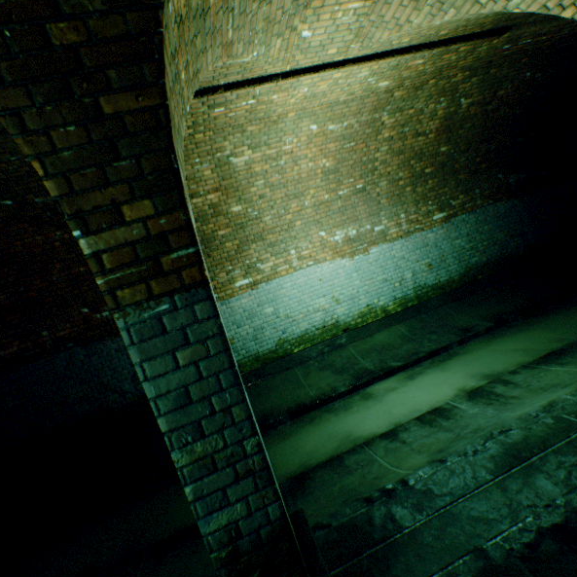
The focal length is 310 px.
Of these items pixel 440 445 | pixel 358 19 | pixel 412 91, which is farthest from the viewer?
pixel 412 91

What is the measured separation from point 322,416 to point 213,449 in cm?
374

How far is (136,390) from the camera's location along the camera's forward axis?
6.05 meters

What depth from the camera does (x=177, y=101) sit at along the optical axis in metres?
1.86

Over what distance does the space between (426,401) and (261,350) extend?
338cm

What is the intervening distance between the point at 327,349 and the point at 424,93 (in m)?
5.40

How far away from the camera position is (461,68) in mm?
5550

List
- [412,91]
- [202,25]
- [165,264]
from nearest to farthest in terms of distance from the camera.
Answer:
1. [165,264]
2. [202,25]
3. [412,91]

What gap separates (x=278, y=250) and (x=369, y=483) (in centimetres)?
478

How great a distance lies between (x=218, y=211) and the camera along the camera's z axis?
609 centimetres

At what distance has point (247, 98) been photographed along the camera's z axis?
4.25 m

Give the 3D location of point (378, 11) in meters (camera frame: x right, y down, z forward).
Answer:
(1.04, -3.20, 3.66)

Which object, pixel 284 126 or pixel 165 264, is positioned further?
pixel 284 126

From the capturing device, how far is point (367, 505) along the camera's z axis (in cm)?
228

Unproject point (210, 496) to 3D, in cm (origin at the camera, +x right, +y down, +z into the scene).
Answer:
(-39, 104, 154)

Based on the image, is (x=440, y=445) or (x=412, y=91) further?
(x=412, y=91)

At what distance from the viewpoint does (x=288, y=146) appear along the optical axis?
577cm

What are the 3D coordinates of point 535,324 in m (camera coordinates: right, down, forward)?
(4.50, 0.66, 5.72)

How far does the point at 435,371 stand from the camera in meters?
5.21

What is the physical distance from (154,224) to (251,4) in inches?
96.6

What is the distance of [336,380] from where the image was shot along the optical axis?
5.85 m

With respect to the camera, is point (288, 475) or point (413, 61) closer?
point (288, 475)

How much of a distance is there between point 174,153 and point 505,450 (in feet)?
9.90
